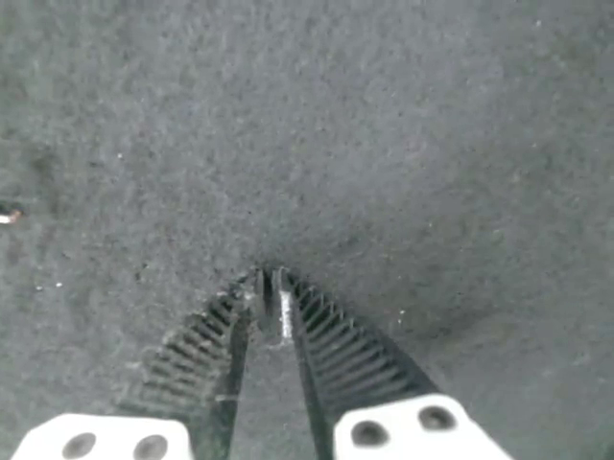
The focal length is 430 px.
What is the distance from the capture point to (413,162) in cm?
11.4

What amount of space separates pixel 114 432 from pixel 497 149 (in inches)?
4.22

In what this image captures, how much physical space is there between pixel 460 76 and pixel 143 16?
0.250 ft

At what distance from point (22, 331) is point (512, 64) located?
147mm

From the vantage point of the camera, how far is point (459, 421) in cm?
7.5

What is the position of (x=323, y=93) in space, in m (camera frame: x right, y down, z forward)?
(0.002, -0.034, 0.106)

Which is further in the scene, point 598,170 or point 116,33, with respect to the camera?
point 598,170

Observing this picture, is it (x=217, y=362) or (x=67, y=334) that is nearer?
(x=217, y=362)

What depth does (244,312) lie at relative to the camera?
10.9 cm

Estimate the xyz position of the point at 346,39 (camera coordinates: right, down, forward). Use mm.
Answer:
(7, -45, 103)

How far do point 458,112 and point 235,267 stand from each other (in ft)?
0.234

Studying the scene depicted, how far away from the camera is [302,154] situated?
11.0cm

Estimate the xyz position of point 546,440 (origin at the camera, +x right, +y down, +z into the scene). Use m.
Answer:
(0.079, 0.072, 0.148)

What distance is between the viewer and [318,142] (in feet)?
0.360

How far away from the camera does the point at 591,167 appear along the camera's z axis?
0.119 meters

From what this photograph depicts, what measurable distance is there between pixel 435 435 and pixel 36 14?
119mm

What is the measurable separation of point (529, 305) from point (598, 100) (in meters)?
0.060

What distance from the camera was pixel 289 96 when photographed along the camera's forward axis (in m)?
0.106

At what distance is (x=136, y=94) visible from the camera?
102 mm

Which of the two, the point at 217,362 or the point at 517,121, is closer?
the point at 217,362

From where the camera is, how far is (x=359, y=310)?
126 millimetres
